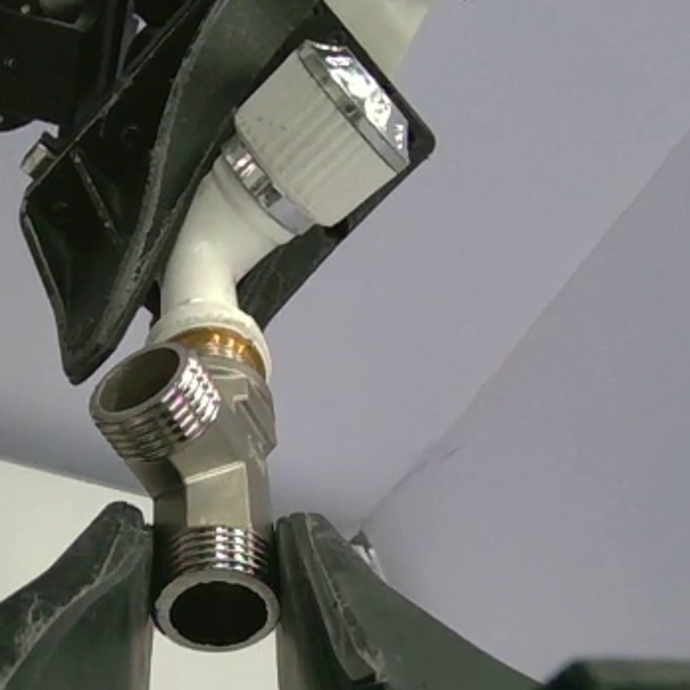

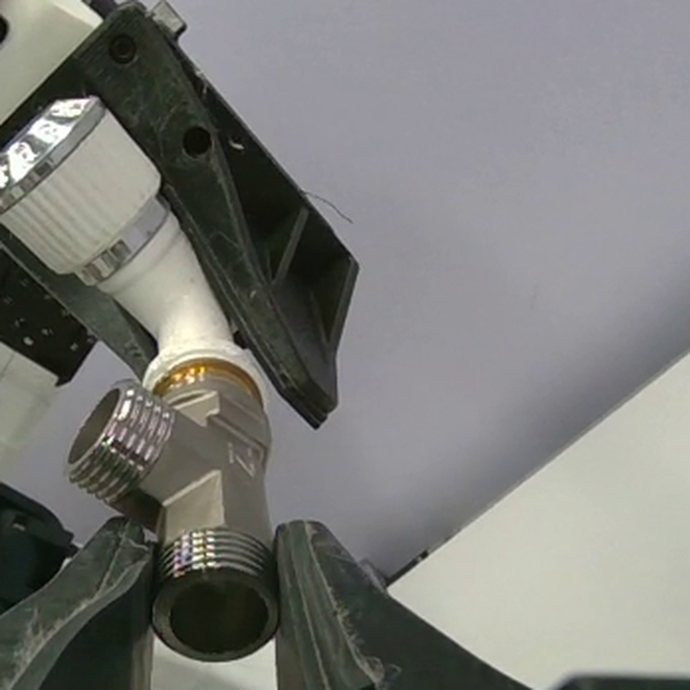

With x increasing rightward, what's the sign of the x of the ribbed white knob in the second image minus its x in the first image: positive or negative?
negative
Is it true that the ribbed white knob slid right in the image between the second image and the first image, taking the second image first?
yes
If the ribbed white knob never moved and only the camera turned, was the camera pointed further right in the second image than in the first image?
yes
